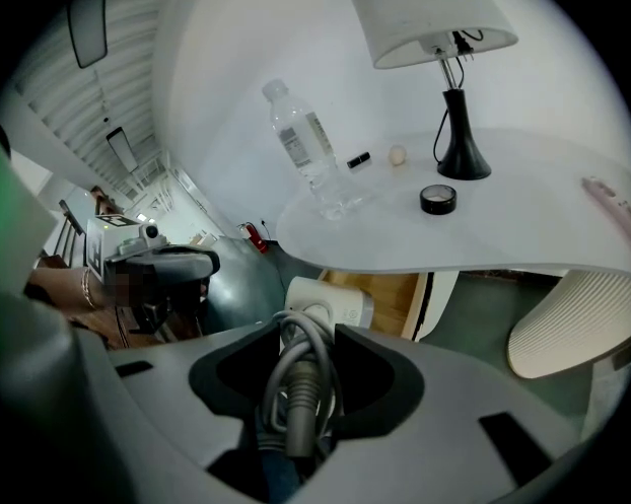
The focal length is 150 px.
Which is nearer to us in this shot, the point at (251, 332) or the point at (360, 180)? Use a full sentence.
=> Measured from the camera, the closer of the point at (251, 332) and the point at (360, 180) is the point at (251, 332).
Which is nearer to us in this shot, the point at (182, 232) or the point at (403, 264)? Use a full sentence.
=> Measured from the camera, the closer of the point at (182, 232) and the point at (403, 264) is the point at (403, 264).
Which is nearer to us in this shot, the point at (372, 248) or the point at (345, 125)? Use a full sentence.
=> Measured from the camera, the closer of the point at (372, 248) and the point at (345, 125) is the point at (372, 248).
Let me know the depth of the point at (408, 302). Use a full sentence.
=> As far as I can tell, the point at (408, 302) is 312 mm from the camera.
